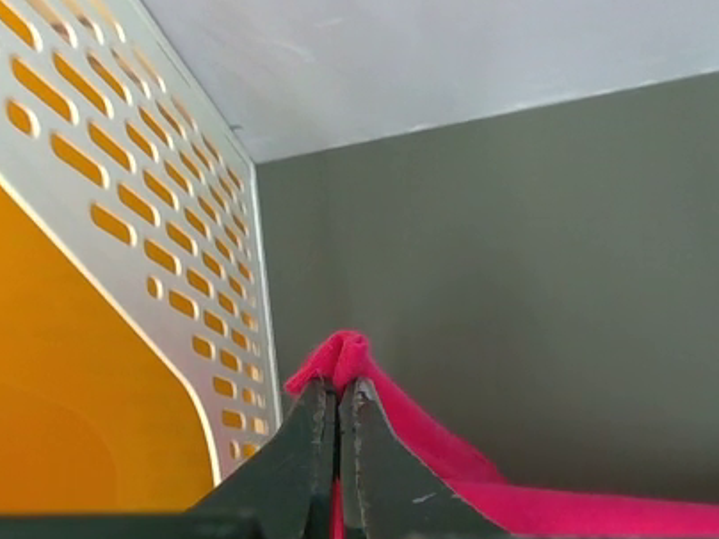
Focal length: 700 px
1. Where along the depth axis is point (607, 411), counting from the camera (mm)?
316 mm.
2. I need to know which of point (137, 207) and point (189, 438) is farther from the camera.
Point (189, 438).
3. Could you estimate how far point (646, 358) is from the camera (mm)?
320 mm.
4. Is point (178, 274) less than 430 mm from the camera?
Yes.
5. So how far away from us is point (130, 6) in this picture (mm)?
247 mm.
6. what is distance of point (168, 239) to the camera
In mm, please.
238 mm.
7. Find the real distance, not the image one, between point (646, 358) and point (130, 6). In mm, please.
262 mm.
